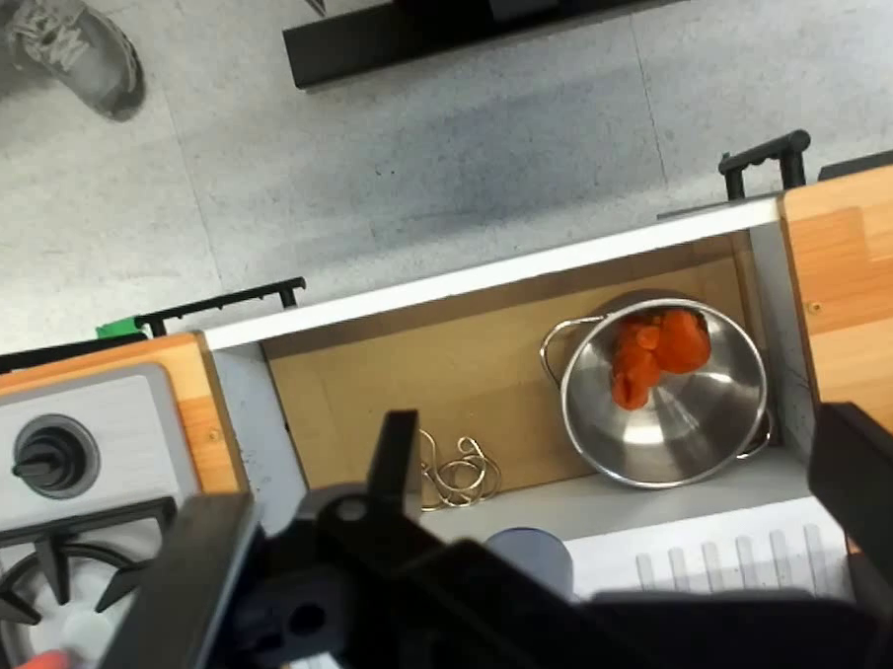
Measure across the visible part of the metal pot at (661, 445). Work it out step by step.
Real size ≈ 12.4 cm
Opposite edges: (563, 423), (758, 353)
Size in the image = √((758 - 563)² + (423 - 353)²) = 207 px
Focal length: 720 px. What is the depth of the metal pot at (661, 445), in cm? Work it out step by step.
Distance from the camera = focal length × real size / size in the image = 720 × 12.4 / 207 = 43.1 cm
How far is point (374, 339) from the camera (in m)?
0.483
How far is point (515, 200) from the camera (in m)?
0.934
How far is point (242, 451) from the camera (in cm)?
42.6
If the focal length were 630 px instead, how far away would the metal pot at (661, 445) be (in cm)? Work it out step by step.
Distance from the camera = focal length × real size / size in the image = 630 × 12.4 / 207 = 37.7 cm
